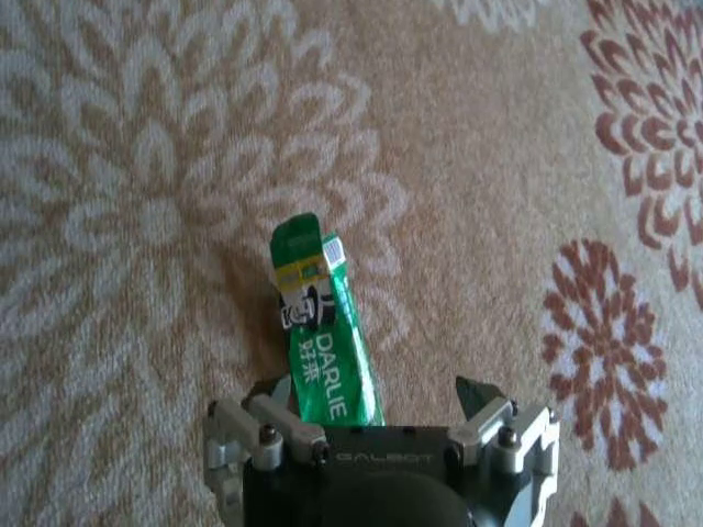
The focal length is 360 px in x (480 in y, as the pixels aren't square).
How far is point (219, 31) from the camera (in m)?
0.324
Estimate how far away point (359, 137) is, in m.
0.356
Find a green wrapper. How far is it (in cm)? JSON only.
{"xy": [321, 329], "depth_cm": 27.2}
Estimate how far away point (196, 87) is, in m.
0.305
